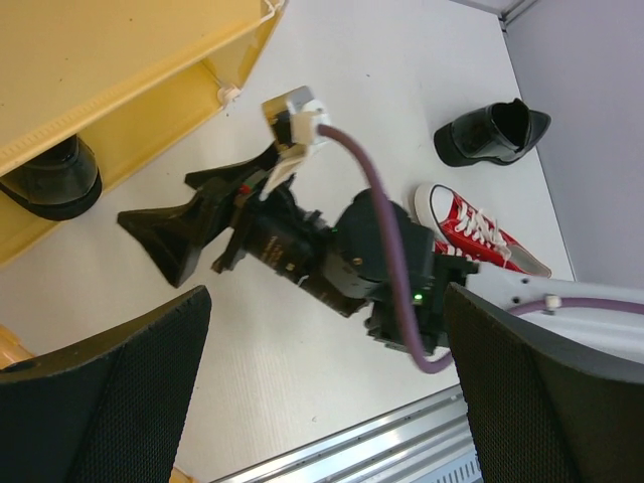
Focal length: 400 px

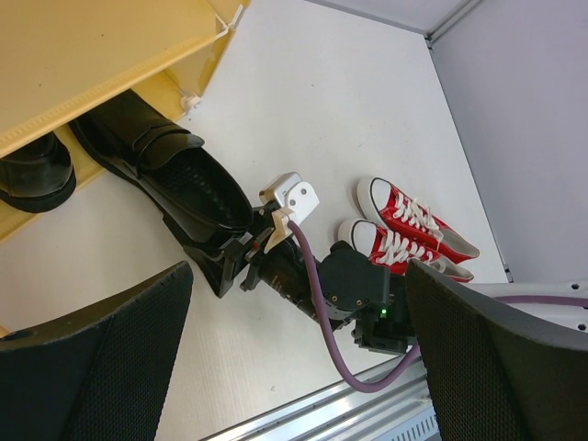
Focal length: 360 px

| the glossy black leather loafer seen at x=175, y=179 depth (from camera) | 41 cm |
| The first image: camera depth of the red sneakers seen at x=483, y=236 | 60 cm |
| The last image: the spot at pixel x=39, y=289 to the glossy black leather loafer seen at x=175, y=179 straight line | 18 cm |
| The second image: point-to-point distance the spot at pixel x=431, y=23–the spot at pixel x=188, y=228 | 88 cm |
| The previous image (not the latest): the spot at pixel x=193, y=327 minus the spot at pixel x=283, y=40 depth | -43 cm |
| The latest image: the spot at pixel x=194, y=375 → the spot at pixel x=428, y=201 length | 55 cm |
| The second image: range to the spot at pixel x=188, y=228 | 41 cm |
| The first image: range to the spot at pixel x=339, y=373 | 50 cm |
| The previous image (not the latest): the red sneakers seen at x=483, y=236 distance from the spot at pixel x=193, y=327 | 54 cm |
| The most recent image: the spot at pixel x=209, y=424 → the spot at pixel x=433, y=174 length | 63 cm |
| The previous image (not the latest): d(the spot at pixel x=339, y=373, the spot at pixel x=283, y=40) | 47 cm |
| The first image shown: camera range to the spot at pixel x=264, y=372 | 45 cm |
